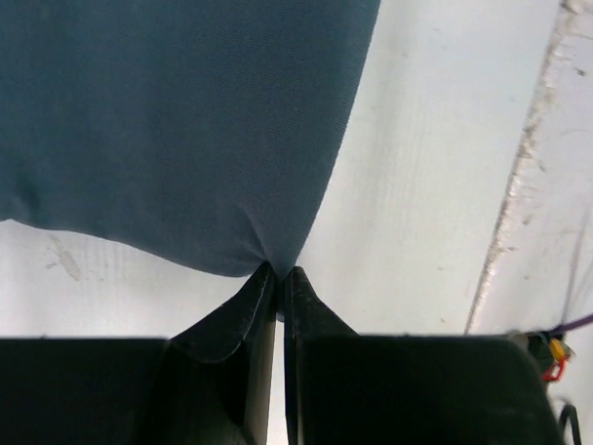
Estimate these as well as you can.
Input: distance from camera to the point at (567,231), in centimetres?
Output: Somewhere near 31.2 cm.
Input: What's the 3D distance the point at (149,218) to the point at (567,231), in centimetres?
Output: Best guess: 32.2 cm.
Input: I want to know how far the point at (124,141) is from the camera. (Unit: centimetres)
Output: The depth is 19.8 cm.
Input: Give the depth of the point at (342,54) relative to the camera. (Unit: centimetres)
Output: Looks like 16.2 cm.
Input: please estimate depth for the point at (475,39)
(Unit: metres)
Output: Maybe 0.235 m.
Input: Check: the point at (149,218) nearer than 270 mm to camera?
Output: yes
